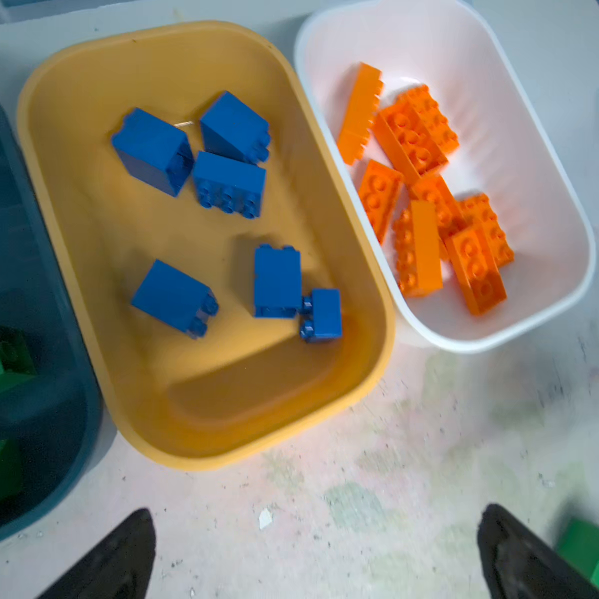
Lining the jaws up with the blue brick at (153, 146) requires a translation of 105 mm left and 86 mm up.
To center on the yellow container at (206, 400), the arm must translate left.
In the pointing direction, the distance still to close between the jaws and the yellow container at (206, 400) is 125 mm.
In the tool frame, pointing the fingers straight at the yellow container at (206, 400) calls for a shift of 73 mm left and 61 mm down.
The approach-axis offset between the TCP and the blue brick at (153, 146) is 189 mm.
